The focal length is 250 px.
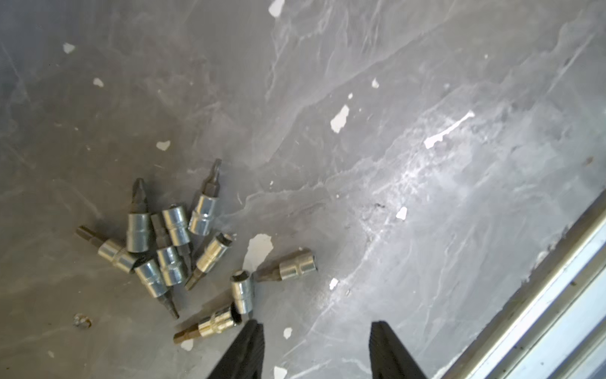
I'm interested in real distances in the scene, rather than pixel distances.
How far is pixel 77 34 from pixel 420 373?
0.606ft

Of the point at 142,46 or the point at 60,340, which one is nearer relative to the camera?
the point at 142,46

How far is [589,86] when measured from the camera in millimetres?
114

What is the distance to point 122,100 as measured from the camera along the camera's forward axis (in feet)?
0.408

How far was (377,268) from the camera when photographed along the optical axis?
0.132m

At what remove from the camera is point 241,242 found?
133 millimetres

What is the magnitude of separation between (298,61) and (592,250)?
176 millimetres

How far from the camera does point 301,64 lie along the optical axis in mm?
118

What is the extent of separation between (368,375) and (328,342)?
3.1 centimetres

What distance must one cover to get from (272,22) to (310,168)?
64 mm

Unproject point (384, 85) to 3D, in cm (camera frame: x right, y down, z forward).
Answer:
(3.9, -4.6, 11.7)

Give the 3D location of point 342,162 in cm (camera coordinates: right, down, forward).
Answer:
(2.0, -1.3, 12.4)

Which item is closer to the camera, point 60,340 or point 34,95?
point 34,95

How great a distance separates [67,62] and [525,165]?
22.6 cm

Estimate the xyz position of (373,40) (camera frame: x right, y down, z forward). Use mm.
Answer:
(33, -64, 115)

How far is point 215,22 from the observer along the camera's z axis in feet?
0.383

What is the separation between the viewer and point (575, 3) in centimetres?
10.9

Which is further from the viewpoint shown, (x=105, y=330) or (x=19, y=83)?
(x=105, y=330)

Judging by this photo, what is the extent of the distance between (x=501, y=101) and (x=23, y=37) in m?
0.225

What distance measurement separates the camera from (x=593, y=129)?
4.61 inches

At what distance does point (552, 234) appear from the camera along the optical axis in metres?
0.126
